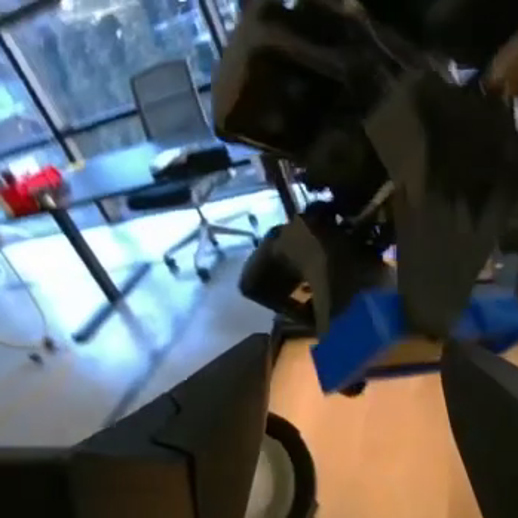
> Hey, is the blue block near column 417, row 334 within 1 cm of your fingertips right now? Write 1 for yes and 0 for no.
0
